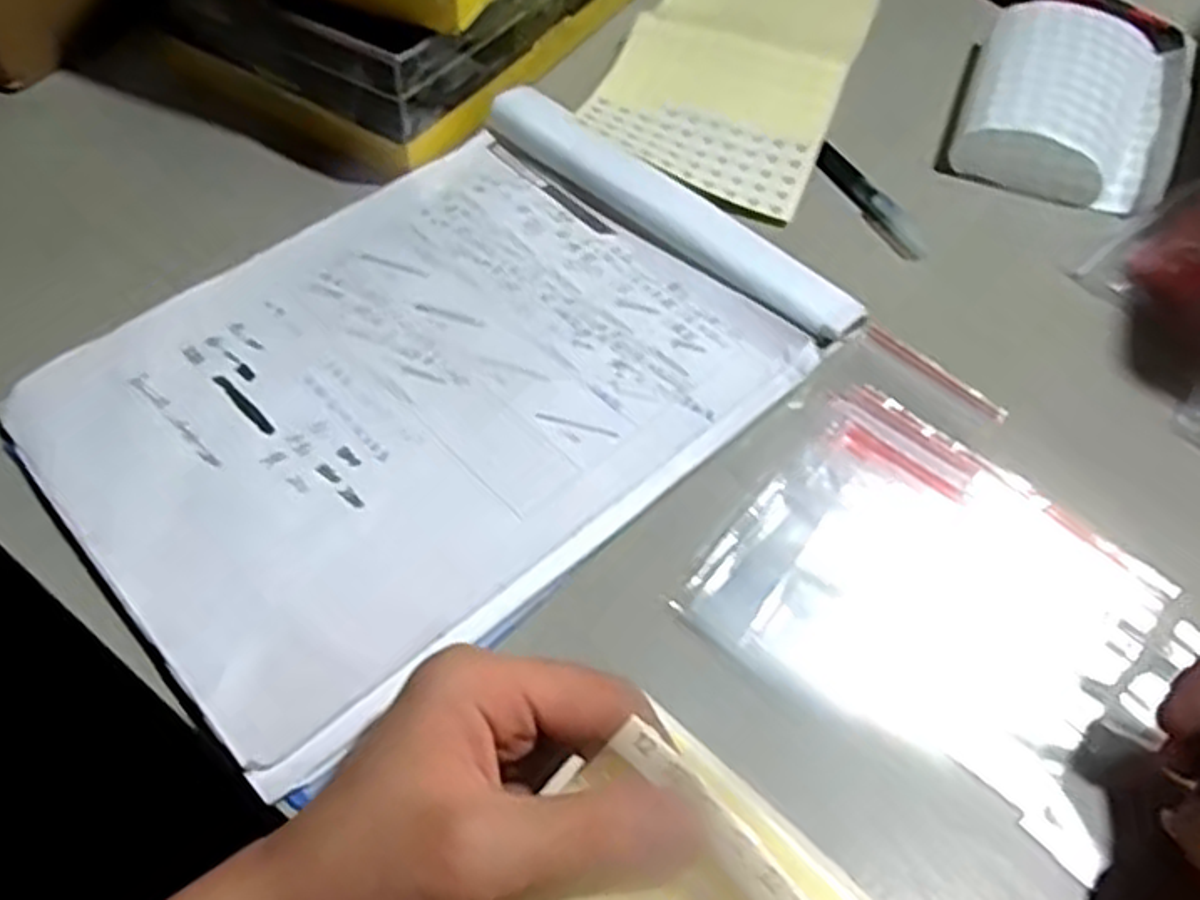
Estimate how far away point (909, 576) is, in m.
0.377
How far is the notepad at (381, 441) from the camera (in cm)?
43.3
